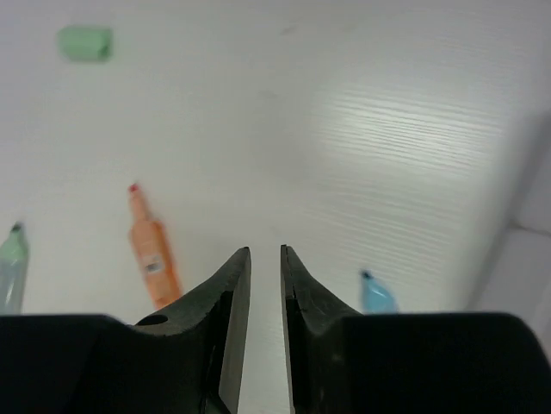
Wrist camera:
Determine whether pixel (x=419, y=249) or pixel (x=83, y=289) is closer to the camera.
pixel (x=419, y=249)

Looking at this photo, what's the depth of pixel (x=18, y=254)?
approx. 0.297 m

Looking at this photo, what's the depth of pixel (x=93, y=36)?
approx. 0.261 m

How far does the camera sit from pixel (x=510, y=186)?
approx. 0.244 m

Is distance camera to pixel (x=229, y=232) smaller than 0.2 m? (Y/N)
N

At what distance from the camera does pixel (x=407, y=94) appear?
approx. 0.249 m

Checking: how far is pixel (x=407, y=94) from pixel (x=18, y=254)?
approx. 0.351 m

